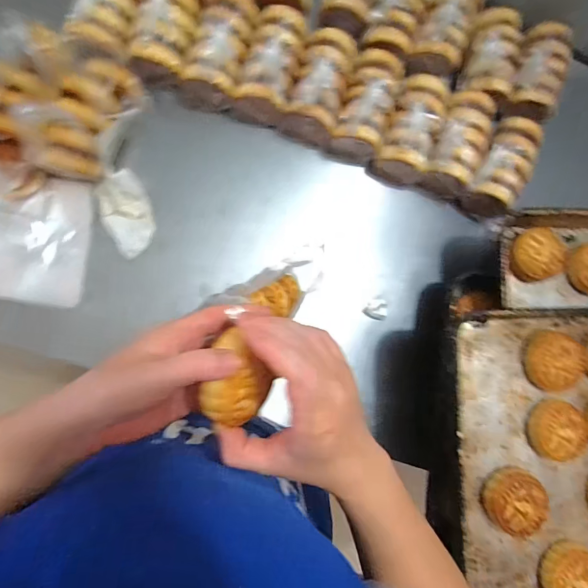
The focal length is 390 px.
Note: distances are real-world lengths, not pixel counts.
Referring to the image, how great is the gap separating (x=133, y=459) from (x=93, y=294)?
324 mm

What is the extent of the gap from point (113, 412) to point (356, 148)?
492 mm

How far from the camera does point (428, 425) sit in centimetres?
60.2

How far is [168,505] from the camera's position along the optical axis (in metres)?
0.310

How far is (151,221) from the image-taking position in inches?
22.53

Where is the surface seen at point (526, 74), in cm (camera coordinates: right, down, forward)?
(38.0, -35.9, 63.6)

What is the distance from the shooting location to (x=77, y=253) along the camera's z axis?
56.0 centimetres

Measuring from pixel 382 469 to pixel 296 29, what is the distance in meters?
0.594

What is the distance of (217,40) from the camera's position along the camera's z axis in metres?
0.549

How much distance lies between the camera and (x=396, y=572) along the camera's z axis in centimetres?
30.3

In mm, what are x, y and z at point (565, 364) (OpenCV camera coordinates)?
(350, 91, 502)

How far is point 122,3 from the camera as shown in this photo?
1.752ft

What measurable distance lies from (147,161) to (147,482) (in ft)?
1.496

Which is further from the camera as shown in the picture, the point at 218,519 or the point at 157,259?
the point at 157,259

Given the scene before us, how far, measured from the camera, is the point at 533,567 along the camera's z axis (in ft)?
1.650

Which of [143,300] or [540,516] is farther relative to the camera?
[143,300]

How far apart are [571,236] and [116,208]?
2.266ft

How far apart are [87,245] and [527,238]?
63.7 centimetres

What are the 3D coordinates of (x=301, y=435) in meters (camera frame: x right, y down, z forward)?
(0.005, 0.095, 0.261)

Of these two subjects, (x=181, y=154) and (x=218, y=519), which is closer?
(x=218, y=519)

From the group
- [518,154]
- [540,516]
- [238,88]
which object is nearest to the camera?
[540,516]

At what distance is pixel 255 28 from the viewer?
57.2cm

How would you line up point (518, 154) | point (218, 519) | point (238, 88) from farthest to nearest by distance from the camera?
point (518, 154), point (238, 88), point (218, 519)
